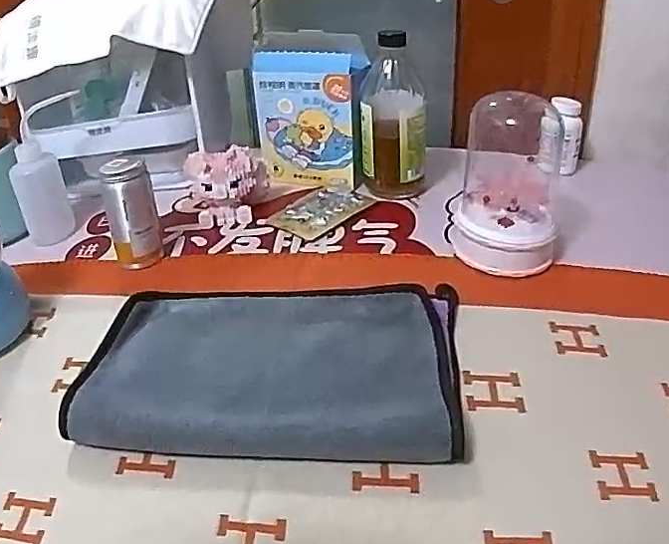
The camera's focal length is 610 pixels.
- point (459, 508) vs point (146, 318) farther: point (146, 318)
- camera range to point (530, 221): 58.1 centimetres
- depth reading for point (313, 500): 38.3 centimetres
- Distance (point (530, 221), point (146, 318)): 37.4 centimetres
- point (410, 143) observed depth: 68.8 centimetres
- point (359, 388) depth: 44.5 centimetres
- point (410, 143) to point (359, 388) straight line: 34.5 centimetres
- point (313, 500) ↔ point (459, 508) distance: 9.8 centimetres
